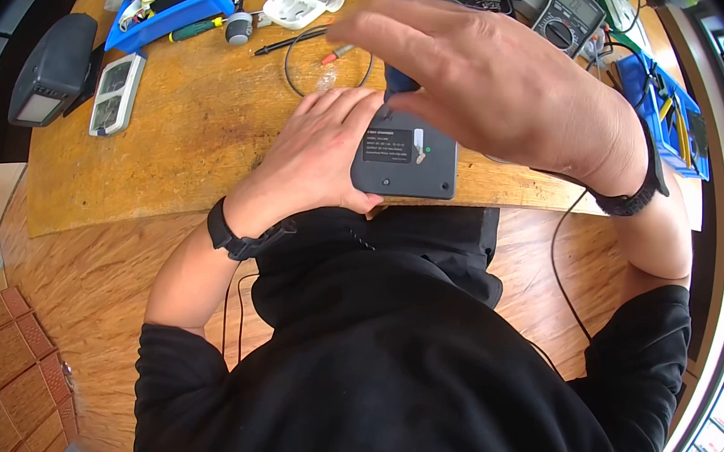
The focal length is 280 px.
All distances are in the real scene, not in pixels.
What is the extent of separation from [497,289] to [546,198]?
0.664 ft

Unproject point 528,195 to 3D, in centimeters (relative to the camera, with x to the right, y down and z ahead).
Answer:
(23.2, -4.9, 34.3)

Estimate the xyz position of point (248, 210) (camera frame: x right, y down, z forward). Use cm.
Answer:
(-10.3, -1.6, 24.2)

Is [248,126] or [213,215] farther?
[248,126]

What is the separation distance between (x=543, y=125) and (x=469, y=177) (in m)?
0.241

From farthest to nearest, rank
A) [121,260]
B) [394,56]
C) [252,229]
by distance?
[121,260] > [252,229] > [394,56]

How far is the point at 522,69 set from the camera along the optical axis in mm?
98

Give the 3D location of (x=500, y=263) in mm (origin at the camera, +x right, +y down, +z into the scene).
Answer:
(642, 162, 1183)

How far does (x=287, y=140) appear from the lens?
10.33 inches

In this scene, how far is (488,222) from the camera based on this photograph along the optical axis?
1.613ft

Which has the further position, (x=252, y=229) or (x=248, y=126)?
(x=248, y=126)

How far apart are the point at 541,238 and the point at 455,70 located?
1335 mm

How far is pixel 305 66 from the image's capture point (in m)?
0.320

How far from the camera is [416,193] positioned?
1.028ft

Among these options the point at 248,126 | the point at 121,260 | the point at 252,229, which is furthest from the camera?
the point at 121,260

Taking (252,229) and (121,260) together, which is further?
(121,260)

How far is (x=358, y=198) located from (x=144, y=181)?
1.094ft

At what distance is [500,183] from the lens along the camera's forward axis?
0.342 m

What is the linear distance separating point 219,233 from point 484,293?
0.433m

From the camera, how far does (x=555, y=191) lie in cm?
34.4

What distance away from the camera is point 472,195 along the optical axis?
341 mm

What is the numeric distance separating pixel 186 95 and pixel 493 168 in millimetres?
446

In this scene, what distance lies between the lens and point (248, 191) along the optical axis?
0.247 meters
